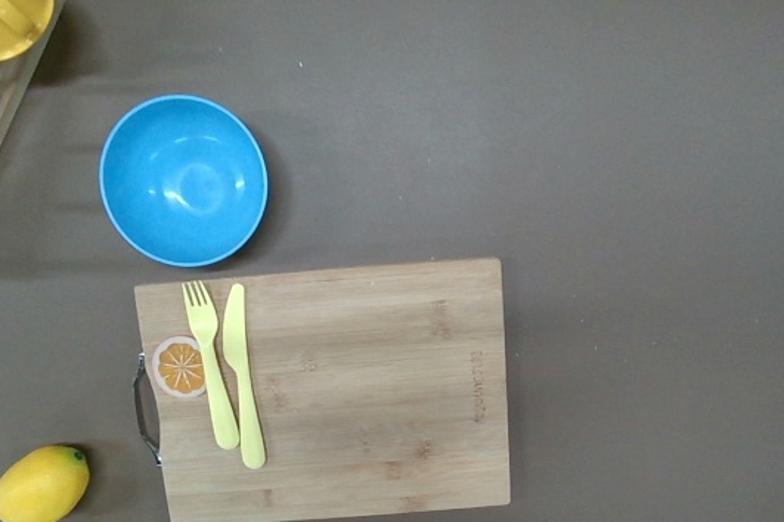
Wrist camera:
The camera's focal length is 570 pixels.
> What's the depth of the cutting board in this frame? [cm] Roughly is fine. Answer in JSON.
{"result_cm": 52}
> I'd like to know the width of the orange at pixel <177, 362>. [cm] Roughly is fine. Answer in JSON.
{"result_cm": 5}
